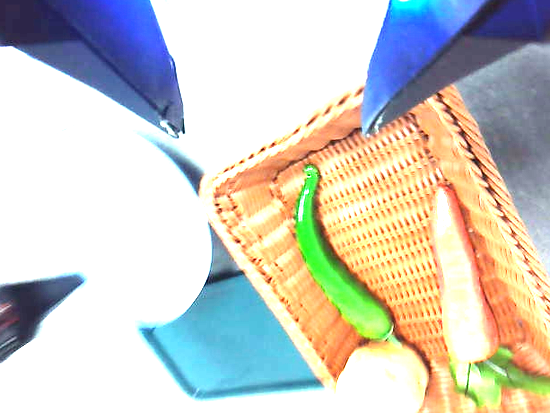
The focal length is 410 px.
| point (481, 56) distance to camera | 83 mm |
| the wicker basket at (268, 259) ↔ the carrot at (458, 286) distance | 146 mm |
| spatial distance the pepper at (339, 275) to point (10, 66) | 378 mm |
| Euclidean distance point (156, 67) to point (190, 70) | 253 mm |
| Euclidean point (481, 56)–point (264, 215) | 266 mm |
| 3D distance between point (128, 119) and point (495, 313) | 362 mm |
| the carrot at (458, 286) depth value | 301 mm |
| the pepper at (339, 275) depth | 340 mm |
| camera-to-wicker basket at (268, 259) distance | 339 mm |
